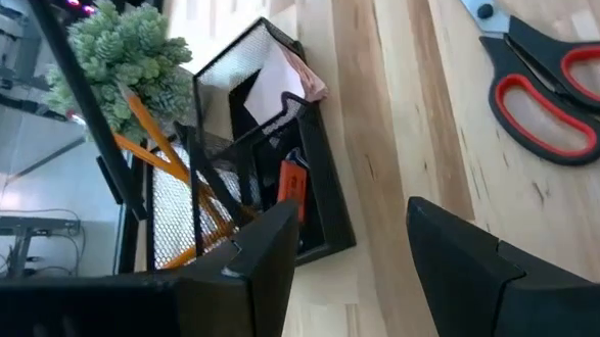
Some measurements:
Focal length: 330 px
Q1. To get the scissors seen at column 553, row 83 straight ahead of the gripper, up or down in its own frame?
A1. up

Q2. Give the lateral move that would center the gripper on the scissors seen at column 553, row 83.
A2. 12.4 centimeters right

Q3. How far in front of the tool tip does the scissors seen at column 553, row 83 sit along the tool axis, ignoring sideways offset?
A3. 10.4 centimeters

